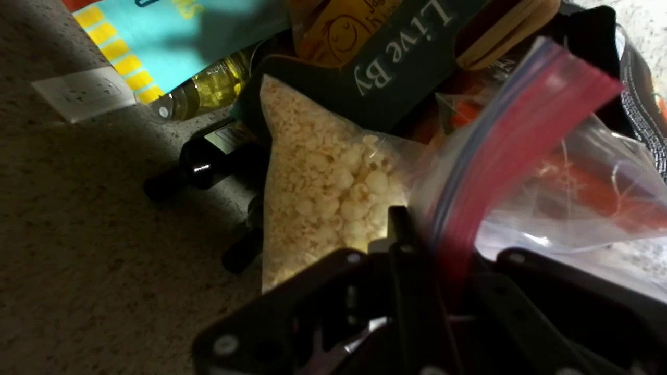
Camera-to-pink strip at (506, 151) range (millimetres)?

Approx. 122 mm.

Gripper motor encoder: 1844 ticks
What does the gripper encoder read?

1844 ticks

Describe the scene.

A black gripper is at a clear zip bag of popcorn with a red or pink strip along its top. Around it is a clutter of items, including a dark package with white lettering, a light blue package with yellow marks, small dark bottles and another clear bag with something orange in or behind it. They sit on a speckled counter, partly in shadow.

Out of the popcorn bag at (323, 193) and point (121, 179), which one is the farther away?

Point (121, 179).

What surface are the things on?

They are on a speckled, stone-like countertop.

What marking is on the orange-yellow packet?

A drawn smiling face.

